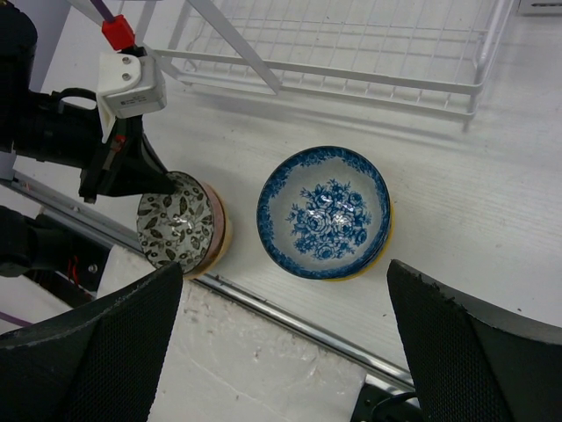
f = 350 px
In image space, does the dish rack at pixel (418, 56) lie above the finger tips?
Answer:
yes
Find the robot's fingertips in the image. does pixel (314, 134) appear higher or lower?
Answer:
higher
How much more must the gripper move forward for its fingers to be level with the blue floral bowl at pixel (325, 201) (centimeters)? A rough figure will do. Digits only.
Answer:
14
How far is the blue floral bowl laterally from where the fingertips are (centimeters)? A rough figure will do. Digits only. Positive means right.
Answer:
4
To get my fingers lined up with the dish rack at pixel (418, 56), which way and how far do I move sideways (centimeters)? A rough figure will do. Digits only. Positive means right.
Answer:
15
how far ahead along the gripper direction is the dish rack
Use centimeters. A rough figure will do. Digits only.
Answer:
30
